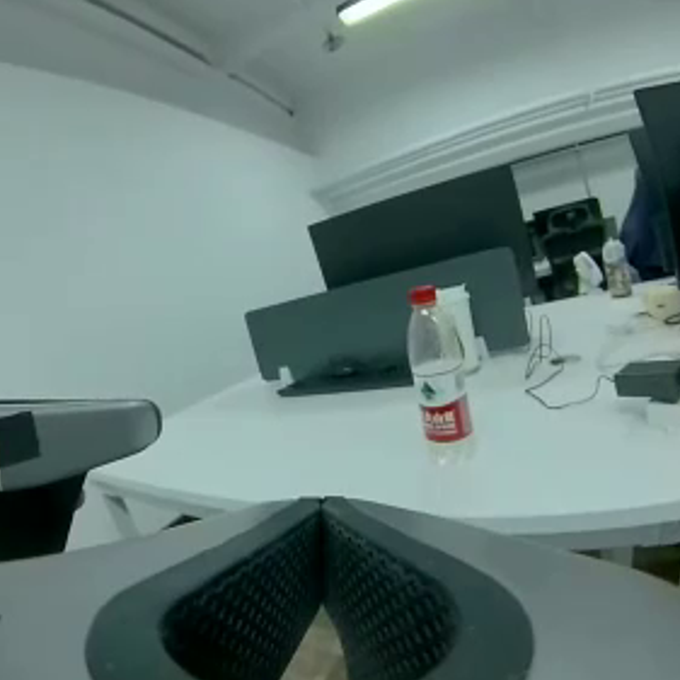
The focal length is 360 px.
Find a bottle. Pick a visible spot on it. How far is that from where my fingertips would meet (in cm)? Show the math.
Where the fingertips would meet: pixel (311, 491), depth ≈ 10.7 cm
Bottle: pixel (431, 330), depth ≈ 43.1 cm
Ahead = object depth − fingertip depth = 43.1 − 10.7 = 32.4 cm
Right of the fingertips ≈ 12.5 cm
Down from the fingertips ≈ -4.0 cm
Distance = √(ahead² + right² + down²) = √(32.4² + 12.5² + (-4.0)²) = 35.0 cm
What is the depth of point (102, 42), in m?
1.804
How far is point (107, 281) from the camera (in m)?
1.650
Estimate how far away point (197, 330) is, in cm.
206.2
